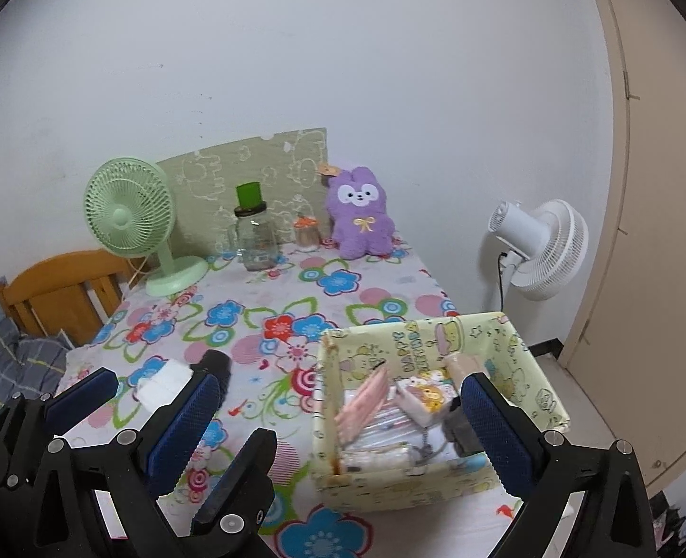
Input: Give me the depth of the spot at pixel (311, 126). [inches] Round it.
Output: ~25 in.
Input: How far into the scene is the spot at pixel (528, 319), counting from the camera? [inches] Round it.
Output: ~40 in.
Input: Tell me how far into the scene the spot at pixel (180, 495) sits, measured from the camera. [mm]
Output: ~204 mm.
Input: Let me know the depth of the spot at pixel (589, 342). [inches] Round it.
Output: ~36 in.
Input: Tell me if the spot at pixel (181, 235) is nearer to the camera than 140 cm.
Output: Yes.
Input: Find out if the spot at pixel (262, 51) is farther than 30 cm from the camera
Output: Yes.
